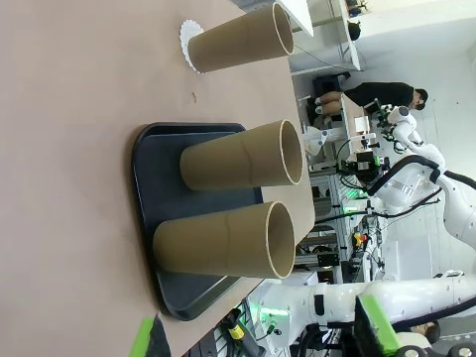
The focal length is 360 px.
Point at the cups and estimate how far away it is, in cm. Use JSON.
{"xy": [242, 38], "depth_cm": 50.5}
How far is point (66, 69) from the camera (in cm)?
32.3
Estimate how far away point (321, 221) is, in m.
3.106
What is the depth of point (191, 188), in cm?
51.0
